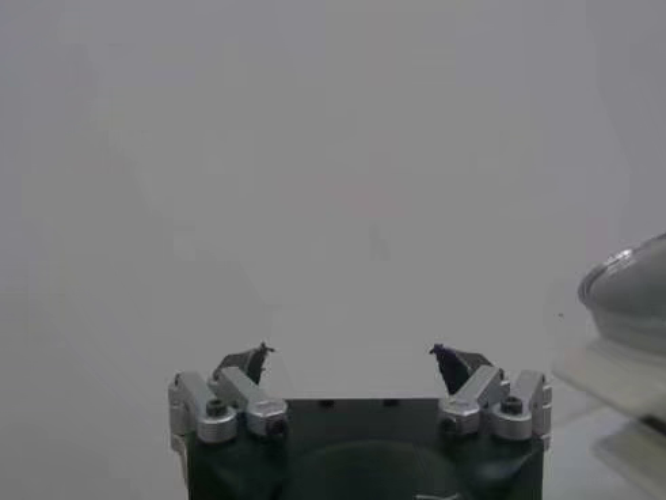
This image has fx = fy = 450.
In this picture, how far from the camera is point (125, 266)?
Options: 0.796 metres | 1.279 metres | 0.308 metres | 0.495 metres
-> 0.495 metres
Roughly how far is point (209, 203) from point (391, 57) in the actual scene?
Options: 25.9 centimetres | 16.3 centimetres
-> 25.9 centimetres
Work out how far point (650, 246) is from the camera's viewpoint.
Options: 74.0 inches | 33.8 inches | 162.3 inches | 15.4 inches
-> 15.4 inches
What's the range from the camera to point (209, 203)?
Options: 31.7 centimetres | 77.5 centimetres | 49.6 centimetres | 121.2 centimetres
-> 49.6 centimetres
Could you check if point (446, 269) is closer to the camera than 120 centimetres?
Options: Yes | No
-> Yes
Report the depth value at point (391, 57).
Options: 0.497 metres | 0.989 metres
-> 0.497 metres
